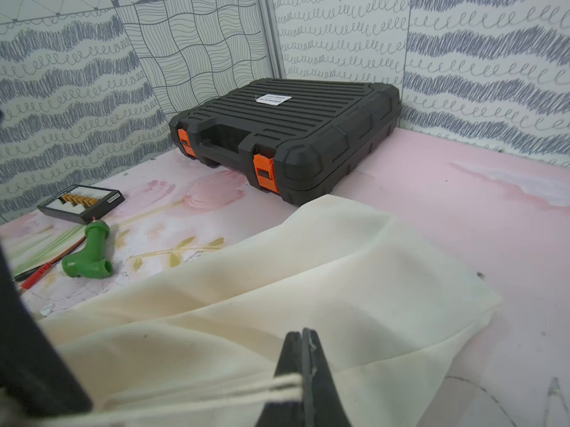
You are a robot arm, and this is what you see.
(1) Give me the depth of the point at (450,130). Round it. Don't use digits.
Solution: Forty-one centimetres
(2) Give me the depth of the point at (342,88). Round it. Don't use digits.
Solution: Forty-three centimetres
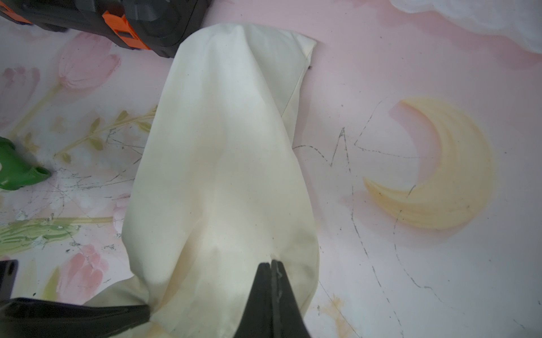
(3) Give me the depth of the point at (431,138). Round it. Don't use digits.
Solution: Twenty-four centimetres
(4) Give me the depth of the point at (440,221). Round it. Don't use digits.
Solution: Twenty-two centimetres
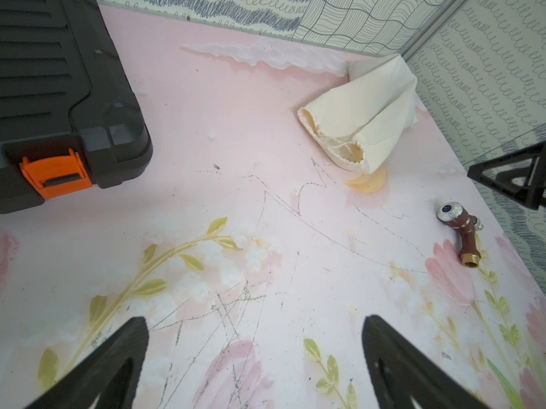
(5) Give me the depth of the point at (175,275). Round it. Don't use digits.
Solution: Twenty-two centimetres
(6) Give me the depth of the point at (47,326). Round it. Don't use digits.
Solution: Seventeen centimetres
